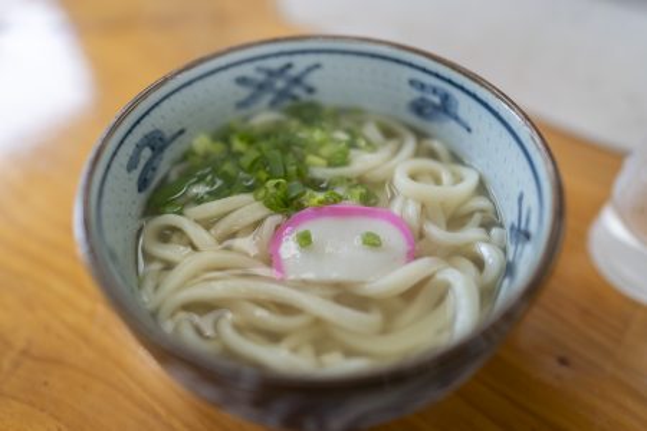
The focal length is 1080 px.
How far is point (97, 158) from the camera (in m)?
0.392
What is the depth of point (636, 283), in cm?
45.9
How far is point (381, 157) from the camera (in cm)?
46.8
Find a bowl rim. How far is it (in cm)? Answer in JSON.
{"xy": [315, 379], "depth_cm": 33.2}
